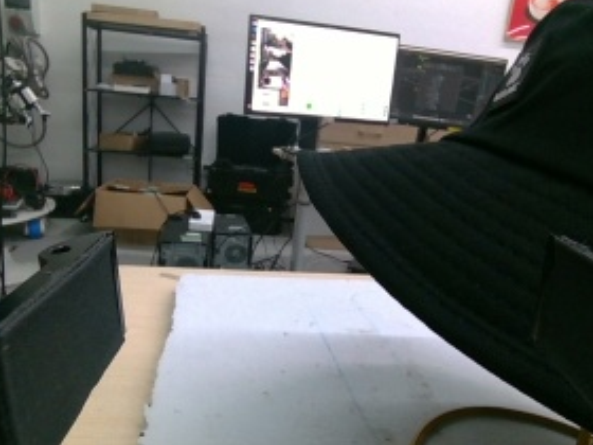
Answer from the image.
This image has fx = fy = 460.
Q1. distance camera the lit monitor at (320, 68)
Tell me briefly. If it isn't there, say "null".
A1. 183.4 centimeters, roughly.

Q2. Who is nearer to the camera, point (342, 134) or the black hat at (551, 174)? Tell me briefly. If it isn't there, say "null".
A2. Pretty sure it's the black hat at (551, 174).

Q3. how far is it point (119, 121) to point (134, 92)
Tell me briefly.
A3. Straight line: 42.0 centimeters.

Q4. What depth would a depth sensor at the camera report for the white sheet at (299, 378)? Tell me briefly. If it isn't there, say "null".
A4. The camera is 34.0 centimeters from the white sheet at (299, 378).

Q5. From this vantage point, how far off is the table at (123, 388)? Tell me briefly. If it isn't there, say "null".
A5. I'd say 31.5 centimeters.

